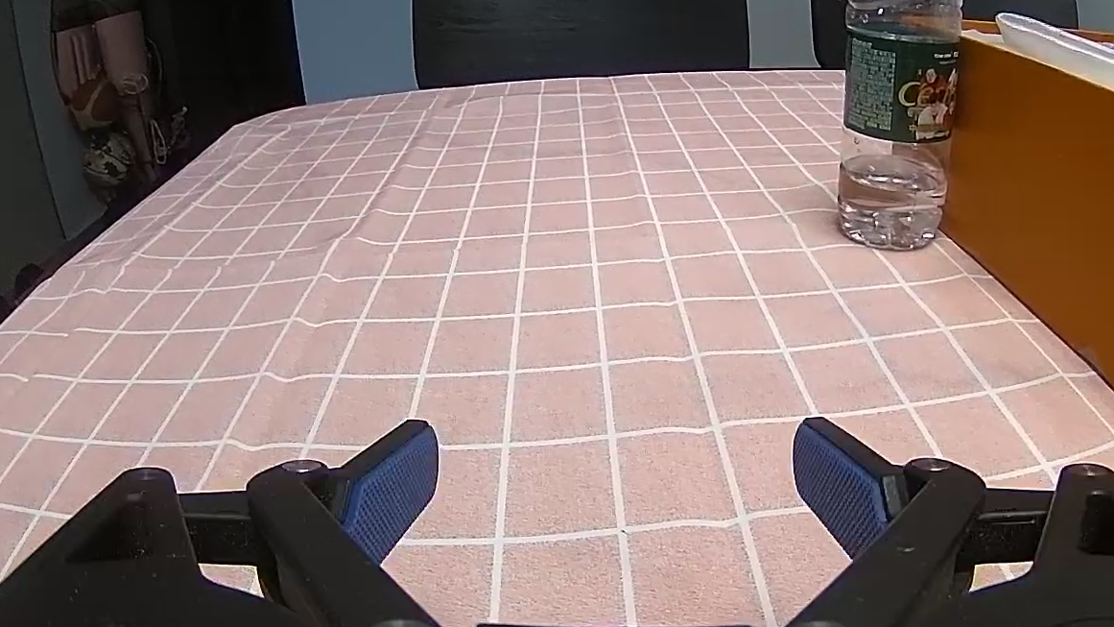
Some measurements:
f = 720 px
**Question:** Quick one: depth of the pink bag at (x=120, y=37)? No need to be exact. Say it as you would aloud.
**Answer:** two hundred twenty-five centimetres

